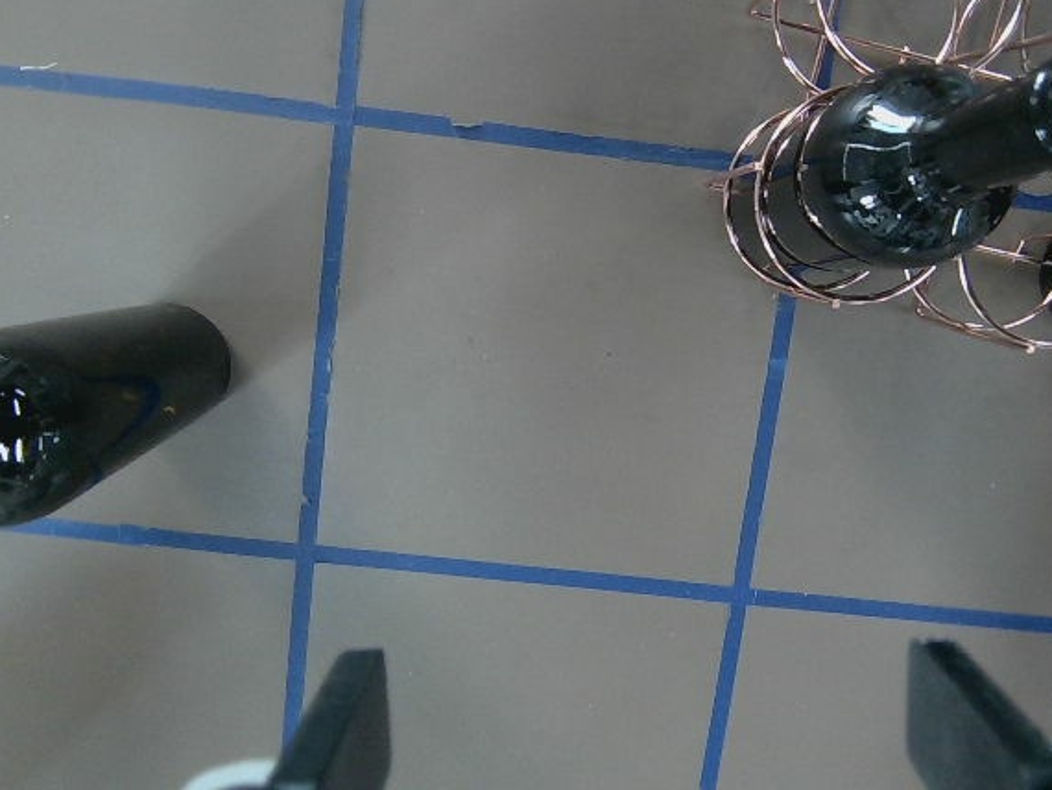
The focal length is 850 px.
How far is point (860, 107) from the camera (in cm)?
29.4
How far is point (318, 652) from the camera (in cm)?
48.1
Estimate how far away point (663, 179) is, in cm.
45.1
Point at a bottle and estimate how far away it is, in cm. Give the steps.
Position in the image: (912, 163)
Edges: (917, 65), (996, 223)
Span in the image = sqrt((996 - 917)^2 + (223 - 65)^2) = 177 px
True span: about 6.1 cm
Distance = focal length * true span / span in the image = 850 * 6.1 / 177 = 29.3 cm
